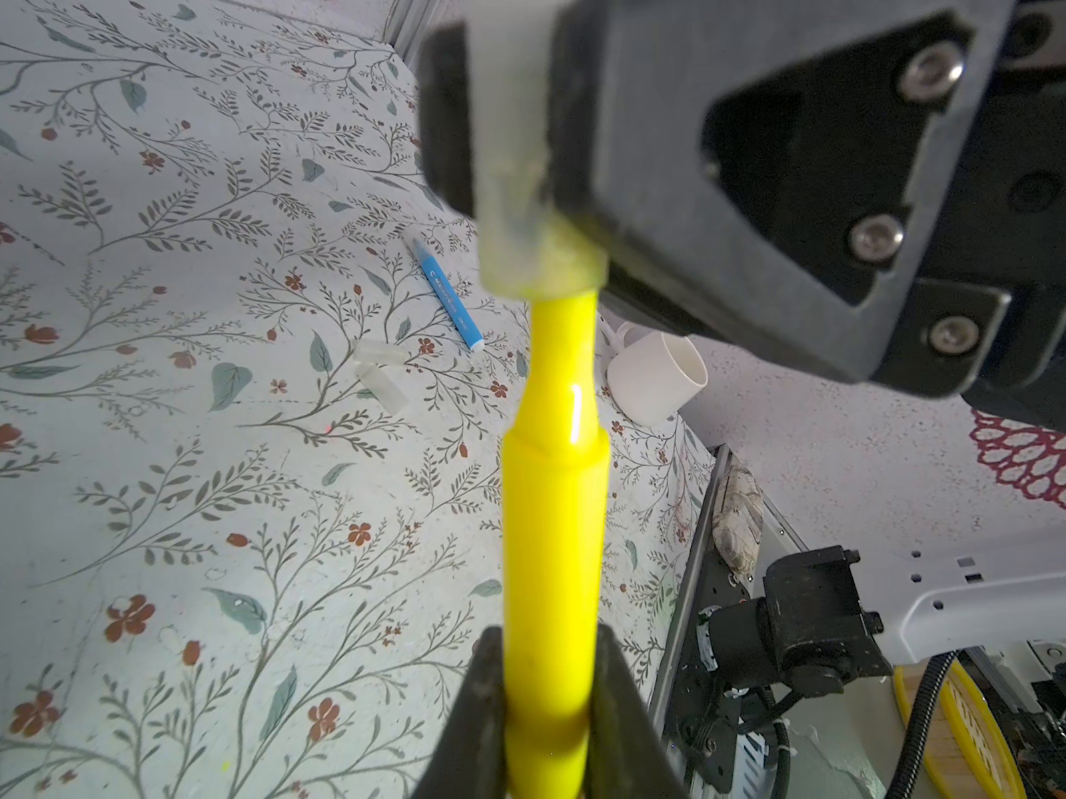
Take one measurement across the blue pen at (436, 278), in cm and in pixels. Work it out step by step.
Physical span: about 12.2 cm
Edge pixels: (410, 234), (479, 349)
Span in pixels = sqrt((479 - 410)^2 + (349 - 234)^2) = 134 px
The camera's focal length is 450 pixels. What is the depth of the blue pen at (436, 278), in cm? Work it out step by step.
Depth = focal length * physical span / span in pixels = 450 * 12.2 / 134 = 41.0 cm
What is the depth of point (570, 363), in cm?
5.5
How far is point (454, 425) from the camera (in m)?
0.348
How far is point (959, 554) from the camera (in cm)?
30.3
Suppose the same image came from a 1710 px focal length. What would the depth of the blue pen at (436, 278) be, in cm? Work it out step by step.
Depth = focal length * physical span / span in pixels = 1710 * 12.2 / 134 = 155.7 cm
